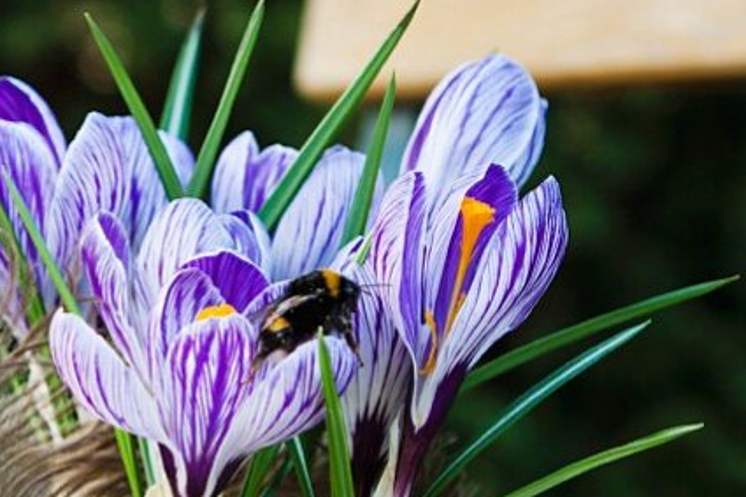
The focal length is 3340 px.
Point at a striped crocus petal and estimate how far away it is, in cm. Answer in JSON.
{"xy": [495, 295], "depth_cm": 51.0}
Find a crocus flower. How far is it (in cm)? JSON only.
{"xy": [422, 359], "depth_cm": 51.7}
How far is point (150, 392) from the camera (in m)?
0.500
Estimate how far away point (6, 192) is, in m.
0.545
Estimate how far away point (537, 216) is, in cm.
50.8
